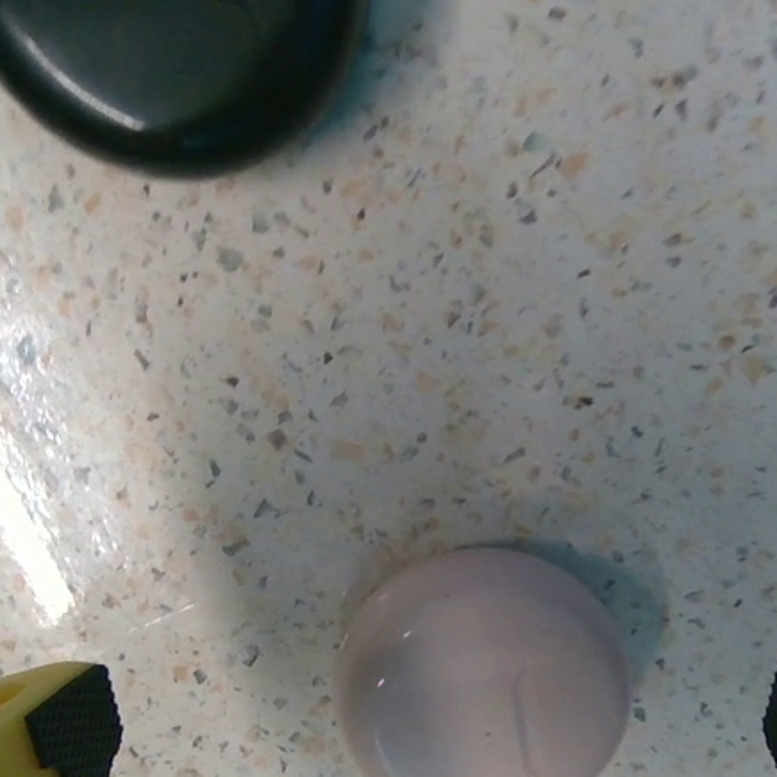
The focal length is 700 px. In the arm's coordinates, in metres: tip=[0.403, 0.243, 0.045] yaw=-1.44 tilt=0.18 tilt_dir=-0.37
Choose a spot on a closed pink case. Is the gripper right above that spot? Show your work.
Closed pink case: at (484, 685)
Where the gripper would land: (431, 636)
Offset right in the picture ≈ 0.008 m
Offset up in the picture ≈ -0.010 m
Picture right, in the arm's axes = (cos(yaw), sin(yaw)) = (cos(-1.44), sin(-1.44)) = (0.130, -0.991)
Picture up, in the arm's axes = (-sin(yaw), cos(yaw)) = (0.991, 0.130)
Move = offset right × picture right + offset up × picture up = 0.008 × (0.130, -0.991) + (-0.010) × (0.991, 0.130) = (-0.009, -0.009) m
Goal = tip + move = (0.403, 0.243) + (-0.009, -0.009) = (0.394, 0.234) m
Distance to move = √((-0.009)² + (-0.009)²) = 0.013 m
Lined up (within 0.02 m)? 0.013 < 0.02, so yes
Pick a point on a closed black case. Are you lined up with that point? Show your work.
Closed black case: at (159, 72)
Where the gripper would land: (431, 636)
Offset right in the picture ≈ -0.031 m
Offset up in the picture ≈ 0.078 m
Picture right, in the arm's axes = (cos(yaw), sin(yaw)) = (cos(-1.44), sin(-1.44)) = (0.130, -0.991)
Picture up, in the arm's axes = (-sin(yaw), cos(yaw)) = (0.991, 0.130)
Move = offset right × picture right + offset up × picture up = -0.031 × (0.130, -0.991) + 0.078 × (0.991, 0.130) = (0.073, 0.041) m
Goal = tip + move = (0.403, 0.243) + (0.073, 0.041) = (0.476, 0.284) m
Distance to move = √(0.073² + 0.041²) = 0.084 m
Lined up (within 0.02 m)? 0.084 ≥ 0.02, so no
